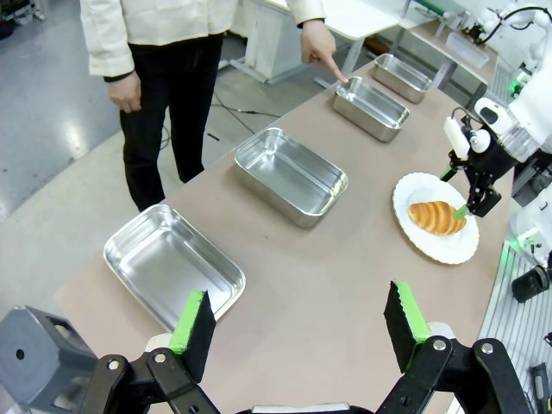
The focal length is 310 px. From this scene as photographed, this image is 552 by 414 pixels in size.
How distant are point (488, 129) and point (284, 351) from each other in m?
0.47

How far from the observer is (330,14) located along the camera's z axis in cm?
115.0

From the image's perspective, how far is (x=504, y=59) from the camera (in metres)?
1.70

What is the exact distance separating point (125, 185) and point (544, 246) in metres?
1.87

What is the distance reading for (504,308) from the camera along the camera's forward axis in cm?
69.0

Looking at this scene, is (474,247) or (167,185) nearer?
(474,247)

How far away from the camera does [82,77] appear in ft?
6.39

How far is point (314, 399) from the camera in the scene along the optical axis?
1.251 feet

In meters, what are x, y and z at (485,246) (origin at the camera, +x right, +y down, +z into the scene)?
(0.477, 0.079, 0.600)

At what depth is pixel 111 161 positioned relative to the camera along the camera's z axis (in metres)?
1.60

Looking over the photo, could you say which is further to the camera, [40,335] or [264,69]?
[264,69]

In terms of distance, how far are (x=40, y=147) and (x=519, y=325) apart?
8.119 ft

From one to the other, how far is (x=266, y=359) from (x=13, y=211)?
5.596 ft

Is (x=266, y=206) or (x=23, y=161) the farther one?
(x=23, y=161)

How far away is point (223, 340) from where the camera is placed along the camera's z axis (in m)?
0.41

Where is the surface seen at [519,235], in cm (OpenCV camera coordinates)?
(79.7, 7.9, 80.2)

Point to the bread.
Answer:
[438,216]

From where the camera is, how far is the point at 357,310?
0.47 metres
